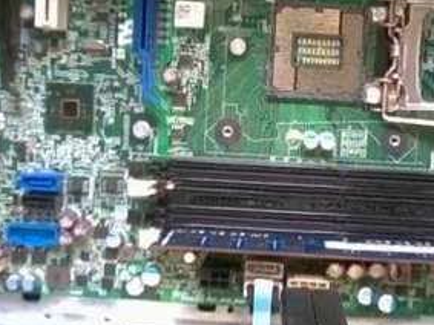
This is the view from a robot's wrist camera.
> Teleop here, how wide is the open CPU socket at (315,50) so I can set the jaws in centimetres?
4.1
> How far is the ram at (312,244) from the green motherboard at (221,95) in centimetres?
7.7
